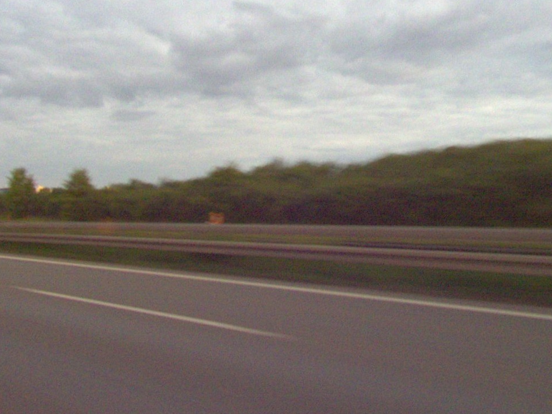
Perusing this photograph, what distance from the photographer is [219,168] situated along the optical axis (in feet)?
197

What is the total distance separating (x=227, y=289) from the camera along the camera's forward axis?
11377 millimetres

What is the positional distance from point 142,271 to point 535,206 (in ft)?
98.9

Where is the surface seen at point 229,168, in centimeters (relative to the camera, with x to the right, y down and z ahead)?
(-484, -379, 5899)

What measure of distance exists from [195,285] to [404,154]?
41521 mm

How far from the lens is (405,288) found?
35.4 ft

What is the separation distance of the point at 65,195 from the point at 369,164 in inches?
1565

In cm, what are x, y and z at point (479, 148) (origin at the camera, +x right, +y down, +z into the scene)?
(1634, -458, 4560)

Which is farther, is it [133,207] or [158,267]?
[133,207]

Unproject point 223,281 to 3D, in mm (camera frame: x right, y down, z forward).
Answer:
(-1180, 1622, 12871)

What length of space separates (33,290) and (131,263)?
5.43 meters

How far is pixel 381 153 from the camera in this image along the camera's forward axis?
5496 cm

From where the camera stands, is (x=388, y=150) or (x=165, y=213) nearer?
(x=388, y=150)

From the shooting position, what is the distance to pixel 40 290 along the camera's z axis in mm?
11533

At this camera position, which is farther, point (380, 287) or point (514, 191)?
point (514, 191)

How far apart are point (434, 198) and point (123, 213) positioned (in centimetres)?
3704

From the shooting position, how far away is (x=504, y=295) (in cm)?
970

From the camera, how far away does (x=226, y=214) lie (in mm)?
54927

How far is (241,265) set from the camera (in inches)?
568

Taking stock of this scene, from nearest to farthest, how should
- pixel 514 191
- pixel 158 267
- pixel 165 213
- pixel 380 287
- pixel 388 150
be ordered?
pixel 380 287, pixel 158 267, pixel 514 191, pixel 388 150, pixel 165 213

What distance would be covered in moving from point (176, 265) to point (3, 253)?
1070cm

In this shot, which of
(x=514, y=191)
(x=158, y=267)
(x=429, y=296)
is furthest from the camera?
(x=514, y=191)

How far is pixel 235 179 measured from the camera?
60.6 metres
